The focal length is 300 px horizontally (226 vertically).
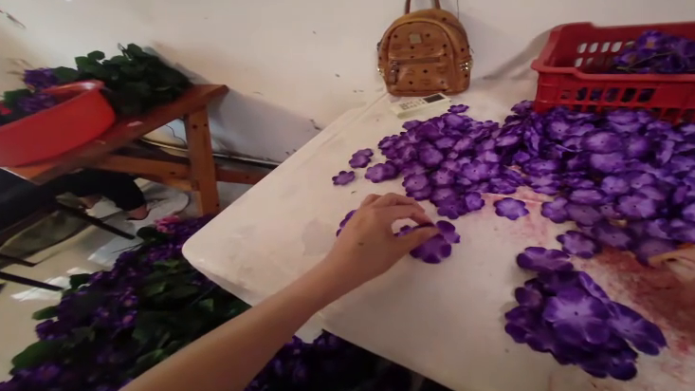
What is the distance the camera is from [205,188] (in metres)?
1.448

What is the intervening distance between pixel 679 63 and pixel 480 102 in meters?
0.310

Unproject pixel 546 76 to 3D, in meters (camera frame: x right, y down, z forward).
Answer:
(0.272, -0.214, 0.339)

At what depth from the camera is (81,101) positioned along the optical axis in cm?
103.7

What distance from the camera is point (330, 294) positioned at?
28.6 cm

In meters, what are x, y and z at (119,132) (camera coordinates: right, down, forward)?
(-0.731, -0.287, 1.093)

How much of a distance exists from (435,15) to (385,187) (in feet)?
1.545

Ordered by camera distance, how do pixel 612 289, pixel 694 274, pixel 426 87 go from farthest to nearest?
pixel 426 87
pixel 612 289
pixel 694 274

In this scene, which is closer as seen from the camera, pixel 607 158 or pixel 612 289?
pixel 612 289

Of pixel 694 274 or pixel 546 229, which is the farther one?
pixel 546 229

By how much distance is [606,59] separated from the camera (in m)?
0.428

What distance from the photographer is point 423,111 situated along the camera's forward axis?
0.559m

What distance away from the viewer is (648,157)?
28.1 centimetres

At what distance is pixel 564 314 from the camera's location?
23.5 cm

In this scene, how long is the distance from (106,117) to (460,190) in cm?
126.6

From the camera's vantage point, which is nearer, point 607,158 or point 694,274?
point 694,274

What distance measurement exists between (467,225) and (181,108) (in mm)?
1246

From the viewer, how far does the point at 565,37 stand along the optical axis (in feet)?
1.362

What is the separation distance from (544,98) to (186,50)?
1303 mm

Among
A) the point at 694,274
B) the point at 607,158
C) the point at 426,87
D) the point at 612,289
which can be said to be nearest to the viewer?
the point at 694,274

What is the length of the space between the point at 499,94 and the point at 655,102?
291 mm

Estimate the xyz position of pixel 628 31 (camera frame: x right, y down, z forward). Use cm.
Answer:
(47.7, -36.6, 38.1)

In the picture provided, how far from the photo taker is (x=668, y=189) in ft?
0.870
